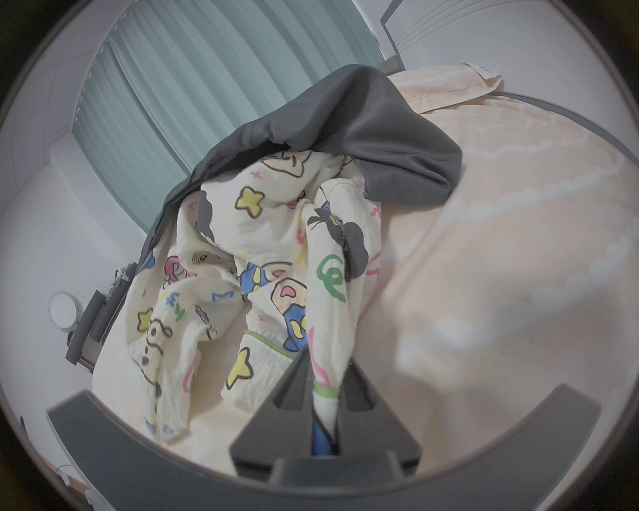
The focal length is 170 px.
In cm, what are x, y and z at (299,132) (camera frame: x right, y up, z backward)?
(-1.4, 8.9, -10.8)

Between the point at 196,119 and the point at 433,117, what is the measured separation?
61.73 inches

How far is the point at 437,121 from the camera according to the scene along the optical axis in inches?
8.69

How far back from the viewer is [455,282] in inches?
2.96

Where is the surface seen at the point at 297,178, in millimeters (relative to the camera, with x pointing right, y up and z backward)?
(-16, 59, -124)

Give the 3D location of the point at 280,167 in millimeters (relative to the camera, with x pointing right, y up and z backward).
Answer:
(-28, 65, -117)

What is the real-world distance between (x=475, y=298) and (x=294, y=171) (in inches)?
5.53

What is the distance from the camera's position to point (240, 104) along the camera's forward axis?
891mm

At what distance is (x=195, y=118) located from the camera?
0.922 m

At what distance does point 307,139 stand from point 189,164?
1731mm

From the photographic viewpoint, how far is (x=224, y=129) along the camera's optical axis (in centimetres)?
101.0

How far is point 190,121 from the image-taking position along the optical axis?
0.930m

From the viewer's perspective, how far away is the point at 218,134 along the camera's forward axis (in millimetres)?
1036

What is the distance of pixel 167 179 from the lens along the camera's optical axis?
127.8 centimetres
